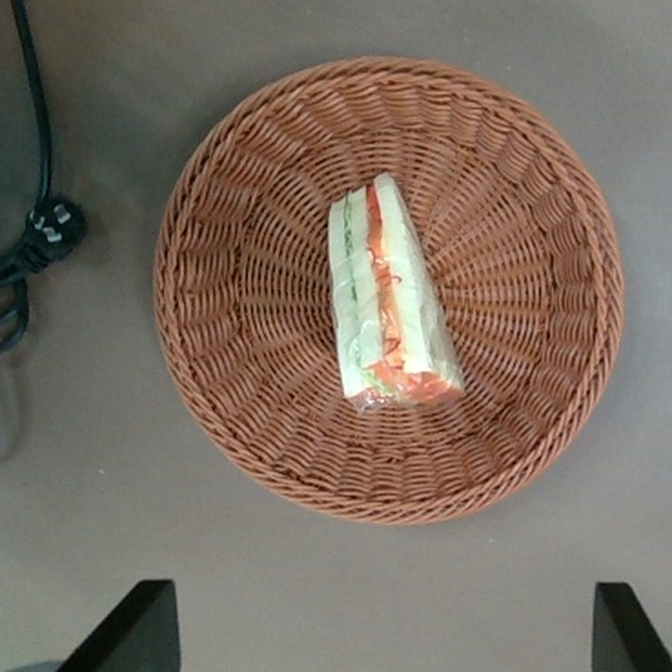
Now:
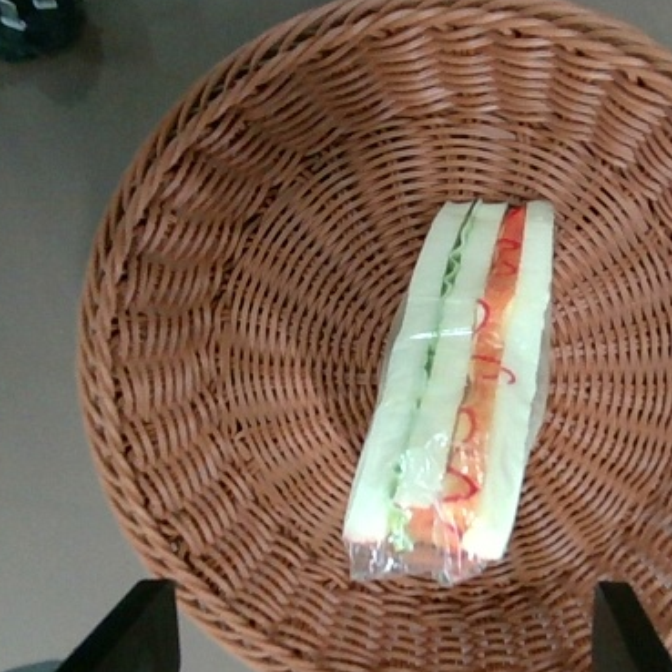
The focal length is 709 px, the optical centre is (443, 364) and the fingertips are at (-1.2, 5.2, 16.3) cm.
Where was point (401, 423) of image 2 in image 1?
[350, 329]
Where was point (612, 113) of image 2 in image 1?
[459, 119]
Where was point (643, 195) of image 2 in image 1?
[490, 161]
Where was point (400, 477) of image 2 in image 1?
[359, 354]
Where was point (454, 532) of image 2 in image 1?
[398, 368]
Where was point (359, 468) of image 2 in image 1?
[339, 365]
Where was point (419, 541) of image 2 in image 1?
[384, 382]
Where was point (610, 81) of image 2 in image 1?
[451, 100]
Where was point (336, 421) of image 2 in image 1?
[319, 345]
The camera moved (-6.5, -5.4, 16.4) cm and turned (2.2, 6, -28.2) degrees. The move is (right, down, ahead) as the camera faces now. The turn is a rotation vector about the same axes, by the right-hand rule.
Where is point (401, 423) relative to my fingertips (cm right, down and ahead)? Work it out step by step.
In image 1: (350, 329)
Lens distortion: small
Corrected for the turn = (350, 329) rotated by (-2.2, -6, 28.2) degrees = (298, 296)
Shift in y = 296 - 423 = -127 px
Pixels from centre = 296 - 364 = -68 px
Depth = (focal length × move down - pixels from centre × move ahead) / shift = (709 × (-5.4) - (-68) × 16.4) / (-127) = (-3828.6 - (-1115.2)) / (-127) = -2713.4 / (-127) = 21.4 cm
Right of the camera = (x - centre x) × depth / focal length = (401 - 443) × 21.4 / 709 = -1.3 cm
Down from the camera = (y - centre y) × depth / focal length = (423 - 364) × 21.4 / 709 = 1.8 cm
Offset = (right, down, depth) - fingertips = (-1.3, 1.8, 21.4) - (-1.2, 5.2, 16.3) = (-0.1, -3.4, 5.1) cm
Between the fingers? no
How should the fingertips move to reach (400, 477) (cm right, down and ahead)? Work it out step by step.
In image 1: (359, 354)
Lens distortion: small
Corrected for the turn = (359, 354) rotated by (-2.2, -6, 28.2) degrees = (294, 323)
Shift in y = 323 - 477 = -154 px
Pixels from centre = 323 - 364 = -41 px
Depth = (focal length × move down - pixels from centre × move ahead) / shift = (709 × (-5.4) - (-41) × 16.4) / (-154) = (-3828.6 - (-672.4)) / (-154) = -3156.2 / (-154) = 20.5 cm
Right of the camera = (x - centre x) × depth / focal length = (400 - 443) × 20.5 / 709 = -1.2 cm
Down from the camera = (y - centre y) × depth / focal length = (477 - 364) × 20.5 / 709 = 3.3 cm
Offset = (right, down, depth) - fingertips = (-1.2, 3.3, 20.5) - (-1.2, 5.2, 16.3) = (0.0, -1.9, 4.2) cm
Between the fingers? no
